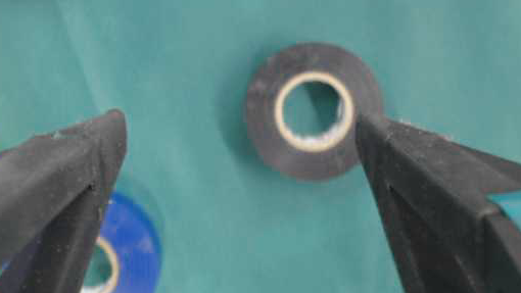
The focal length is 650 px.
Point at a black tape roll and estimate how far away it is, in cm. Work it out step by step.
Position in the image: (325, 156)
Endpoints: (282, 171), (339, 47)
Size in pixels = sqrt((339 - 282)**2 + (171 - 47)**2) = 136 px
Physical size ~ 6.5 cm
Depth = focal length * physical size / size in pixels = 650 * 6.5 / 136 = 31.1 cm
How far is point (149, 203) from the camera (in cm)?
33.1
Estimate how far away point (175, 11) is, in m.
0.326
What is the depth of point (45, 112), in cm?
32.8
